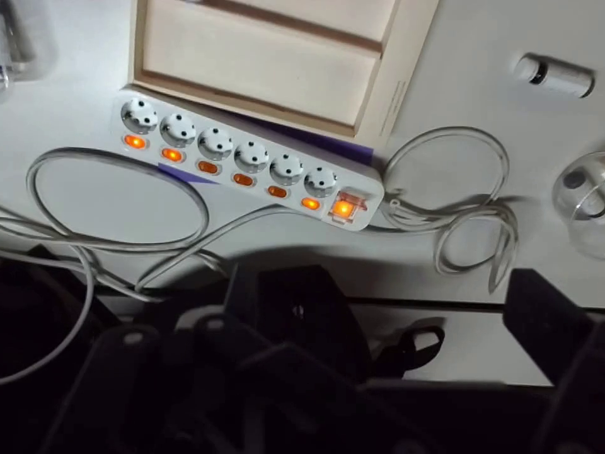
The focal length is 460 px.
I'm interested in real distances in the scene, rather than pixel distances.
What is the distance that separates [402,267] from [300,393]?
576mm

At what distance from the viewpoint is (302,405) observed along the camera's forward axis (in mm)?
82

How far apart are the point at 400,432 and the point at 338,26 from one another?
469 mm

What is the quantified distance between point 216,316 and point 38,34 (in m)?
0.51

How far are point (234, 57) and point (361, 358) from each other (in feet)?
1.31

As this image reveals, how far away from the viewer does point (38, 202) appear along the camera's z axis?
23.15 inches

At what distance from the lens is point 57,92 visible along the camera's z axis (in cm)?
52.0

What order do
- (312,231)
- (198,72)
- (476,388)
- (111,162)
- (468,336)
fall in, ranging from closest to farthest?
1. (476,388)
2. (198,72)
3. (111,162)
4. (312,231)
5. (468,336)

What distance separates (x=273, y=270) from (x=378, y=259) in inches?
5.69

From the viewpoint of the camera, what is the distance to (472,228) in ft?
1.99

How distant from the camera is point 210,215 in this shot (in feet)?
1.97

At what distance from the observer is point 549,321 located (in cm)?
13.4

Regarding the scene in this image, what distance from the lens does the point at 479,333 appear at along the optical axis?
0.71 metres

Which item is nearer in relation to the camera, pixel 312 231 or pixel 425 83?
pixel 425 83

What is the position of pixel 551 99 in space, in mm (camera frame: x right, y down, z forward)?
(277, -142, 518)

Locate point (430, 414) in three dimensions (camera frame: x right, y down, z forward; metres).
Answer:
(0.024, 0.036, 0.088)

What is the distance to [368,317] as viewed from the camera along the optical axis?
0.69 meters

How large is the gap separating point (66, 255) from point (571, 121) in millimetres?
662

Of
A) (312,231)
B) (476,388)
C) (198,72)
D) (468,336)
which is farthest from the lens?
(468,336)

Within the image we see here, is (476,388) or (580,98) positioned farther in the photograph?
(580,98)

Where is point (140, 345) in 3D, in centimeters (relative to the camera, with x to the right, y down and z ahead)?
(-3.6, 2.7, 10.3)

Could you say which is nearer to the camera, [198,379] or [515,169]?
[198,379]

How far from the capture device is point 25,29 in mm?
485
